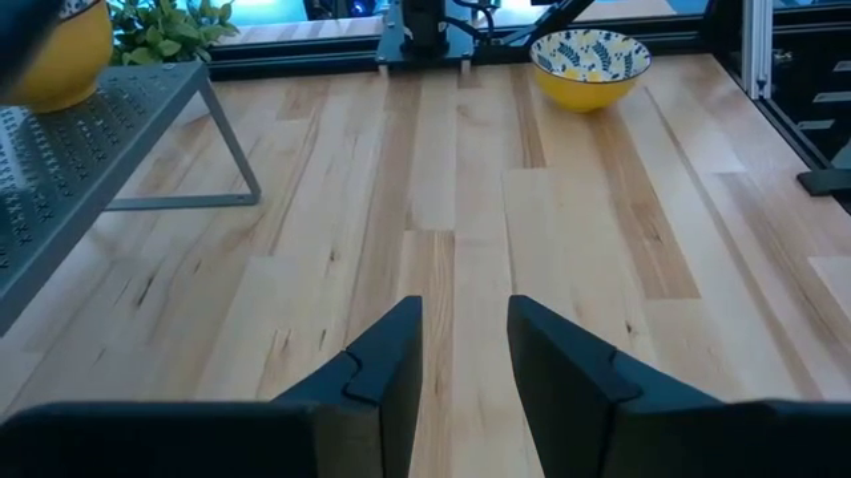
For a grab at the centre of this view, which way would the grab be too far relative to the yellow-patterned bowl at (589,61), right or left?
Left.
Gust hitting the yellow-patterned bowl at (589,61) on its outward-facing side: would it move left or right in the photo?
Left.
